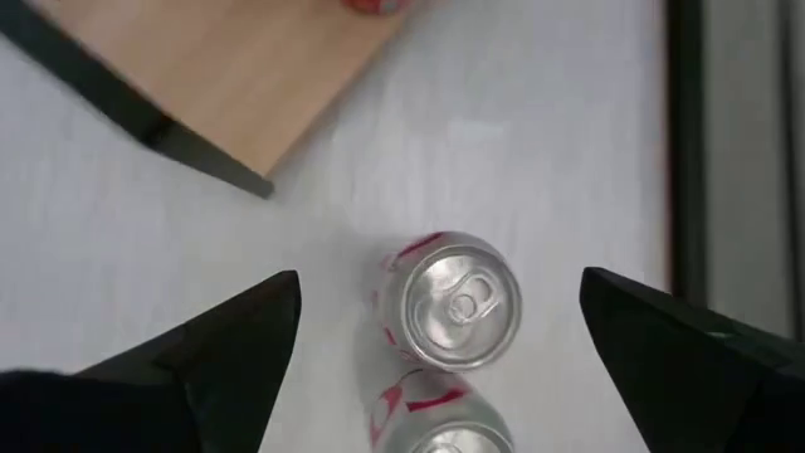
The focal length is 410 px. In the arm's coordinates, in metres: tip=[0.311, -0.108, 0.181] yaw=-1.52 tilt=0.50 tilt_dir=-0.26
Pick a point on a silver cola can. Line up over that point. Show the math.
Silver cola can: pixel (445, 300)
Where the gripper would land: (394, 288)
Gap right in the image ≈ 0.021 m
Gap up in the image ≈ -0.004 m
Image right, in the arm's axes = (cos(yaw), sin(yaw)) = (cos(-1.52), sin(-1.52)) = (0.051, -0.999)
Image up, in the arm's axes = (-sin(yaw), cos(yaw)) = (0.999, 0.051)
Move = gap right × image right + gap up × image up = 0.021 × (0.051, -0.999) + (-0.004) × (0.999, 0.051) = (-0.003, -0.021) m
Target = tip + move = (0.311, -0.108) + (-0.003, -0.021) = (0.308, -0.129) m
Distance to move = √((-0.003)² + (-0.021)²) = 0.021 m
Lined up before the move (within 0.02 m)? 0.021 ≥ 0.02, so no
